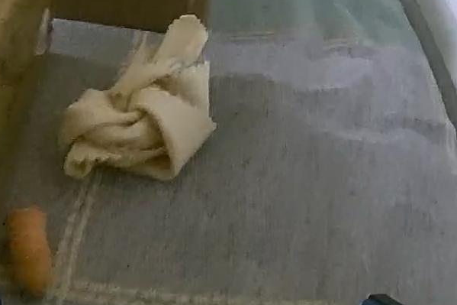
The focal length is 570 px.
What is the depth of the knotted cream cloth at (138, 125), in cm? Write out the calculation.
Physical span ≈ 6.1 cm
Edge pixels: (81, 177), (208, 64)
Apparent span = √((208 - 81)² + (177 - 64)²) = 170 px
Distance = focal length · physical span / apparent span = 570 · 6.1 / 170 = 20.5 cm
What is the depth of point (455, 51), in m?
0.291
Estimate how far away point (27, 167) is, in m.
0.197
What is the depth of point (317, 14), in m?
0.291
